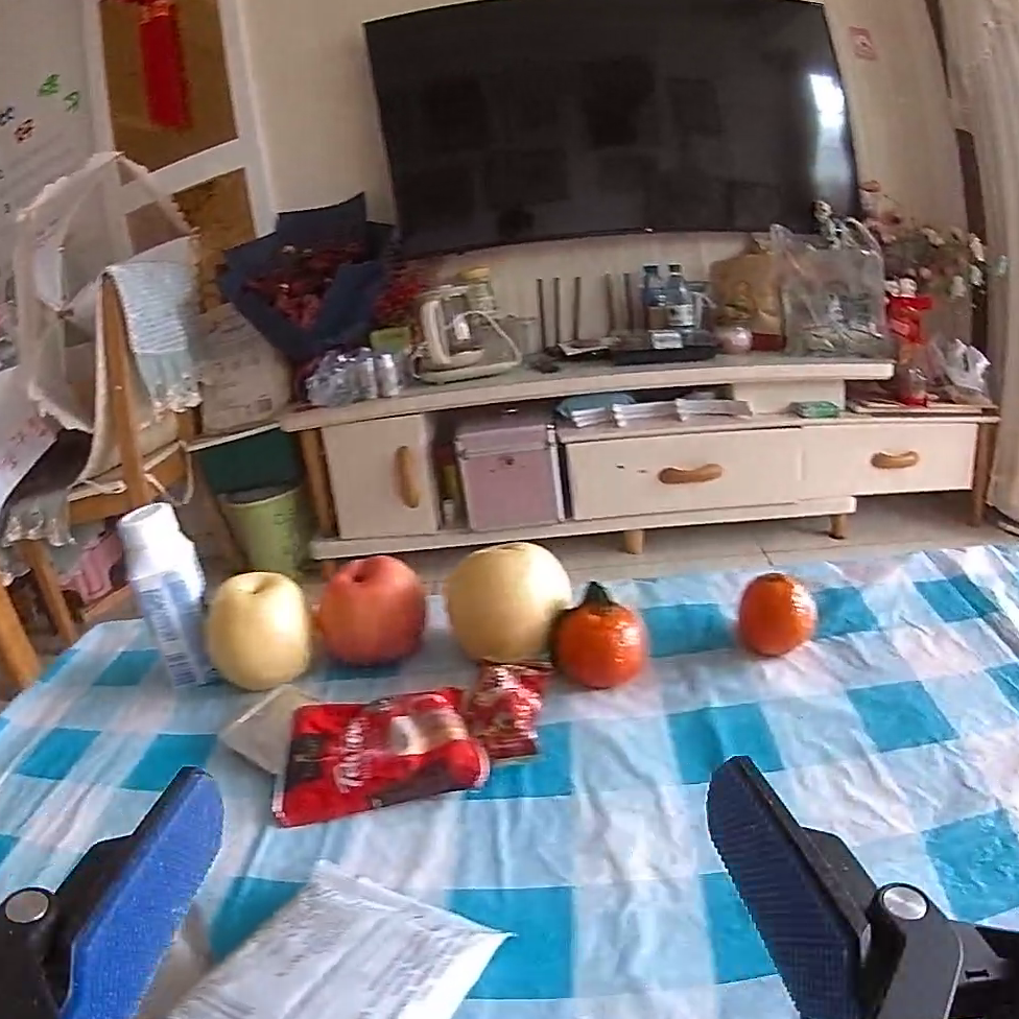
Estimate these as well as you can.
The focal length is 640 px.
Grasp planning: width of the smaller red wrapper at 507,712? In cm, please.
Roughly 4.1cm

Depth comparison between the smaller red wrapper at 507,712 and the white paper packet at 317,1010: which is farther?
The smaller red wrapper

From where the camera stands, is the white bottle at 166,592 or the red snack wrapper at 380,759 closer?
The red snack wrapper

dist the white bottle at 166,592 to the red snack wrapper at 380,759? In cm, please.
Roughly 20.4cm

How far is it from the TV cabinet at 610,456 over to the grey sachet at 262,730? In cm, please.
Roughly 114.9cm

